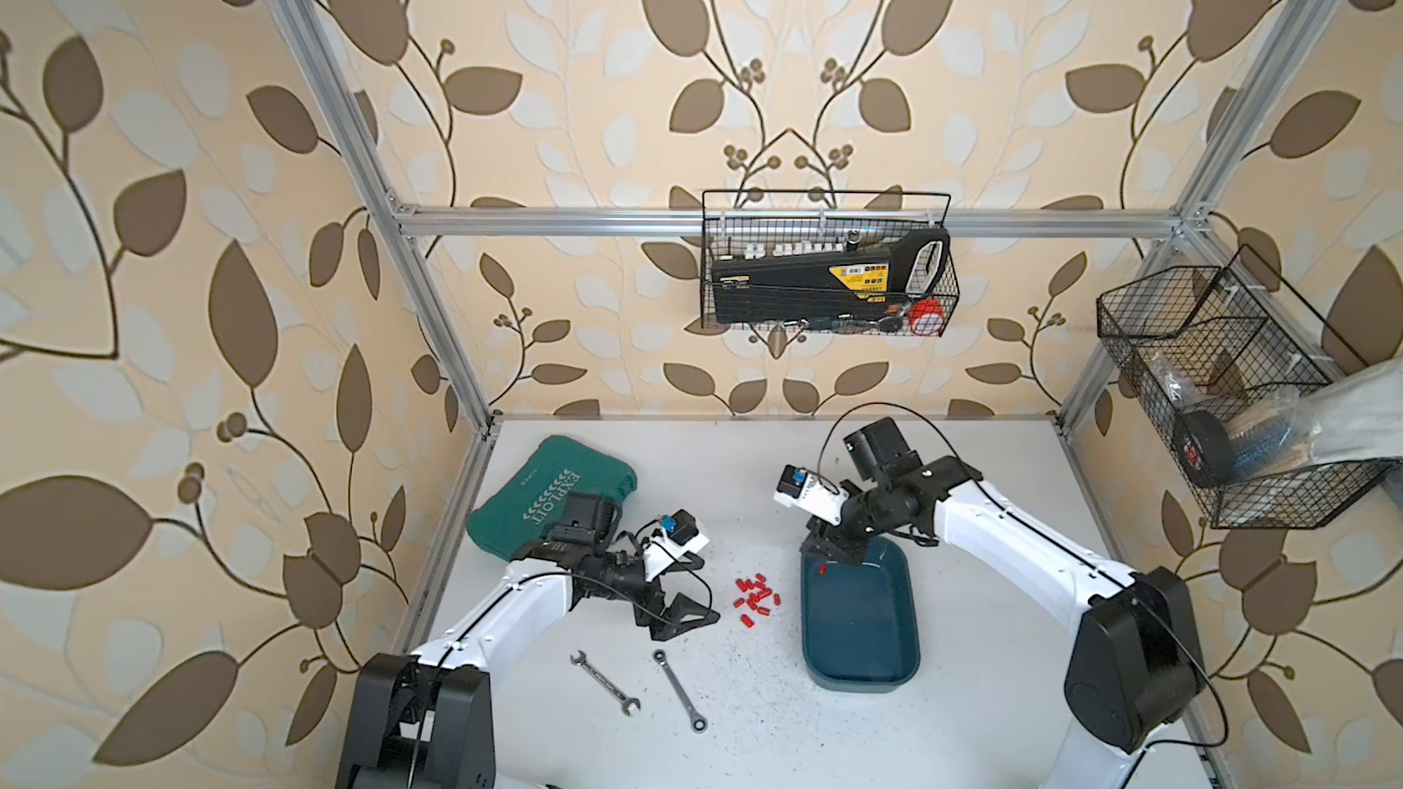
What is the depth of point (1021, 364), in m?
1.172
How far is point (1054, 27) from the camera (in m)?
0.756
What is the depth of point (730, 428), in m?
1.239
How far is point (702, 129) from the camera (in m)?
0.851
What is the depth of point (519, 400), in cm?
123.4
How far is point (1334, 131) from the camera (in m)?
0.710
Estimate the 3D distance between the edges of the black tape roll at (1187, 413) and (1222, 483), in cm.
8.5
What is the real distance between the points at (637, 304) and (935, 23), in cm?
57.4
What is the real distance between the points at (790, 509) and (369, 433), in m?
0.633
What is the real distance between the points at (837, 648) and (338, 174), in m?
0.981
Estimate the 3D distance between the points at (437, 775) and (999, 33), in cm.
99.1
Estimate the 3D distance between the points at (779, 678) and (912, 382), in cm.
63.1
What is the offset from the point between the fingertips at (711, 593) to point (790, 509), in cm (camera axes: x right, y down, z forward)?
10.2, -11.4, -3.4
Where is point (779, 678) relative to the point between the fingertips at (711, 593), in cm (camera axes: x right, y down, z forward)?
9.6, 13.8, 7.5
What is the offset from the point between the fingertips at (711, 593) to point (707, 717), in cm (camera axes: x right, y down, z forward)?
-0.8, 18.4, 4.5
